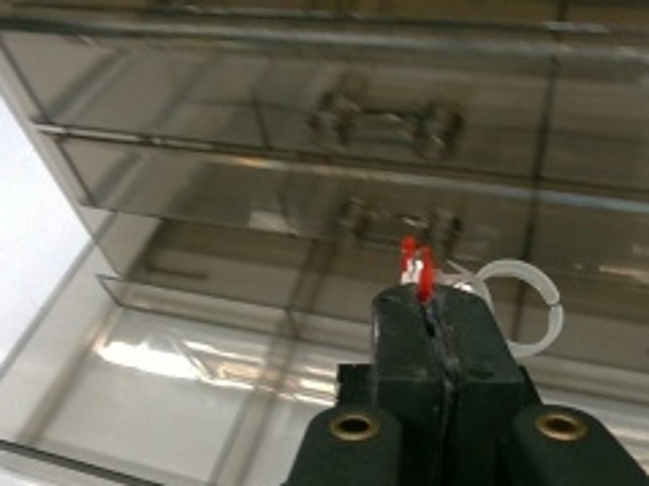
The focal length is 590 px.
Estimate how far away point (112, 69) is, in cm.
15.3
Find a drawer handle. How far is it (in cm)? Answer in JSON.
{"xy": [348, 123], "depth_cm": 14.4}
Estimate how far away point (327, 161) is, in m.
0.155
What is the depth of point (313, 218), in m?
0.173
